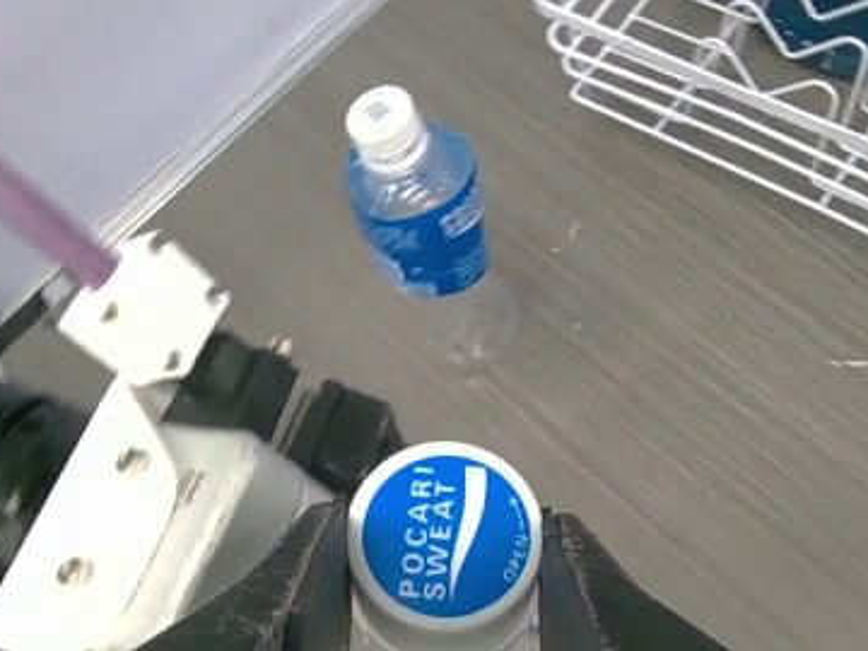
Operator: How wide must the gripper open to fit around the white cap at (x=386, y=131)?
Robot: around 30 mm
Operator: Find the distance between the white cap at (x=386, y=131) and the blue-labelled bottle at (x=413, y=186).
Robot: around 29 mm
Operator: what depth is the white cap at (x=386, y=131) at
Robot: around 398 mm
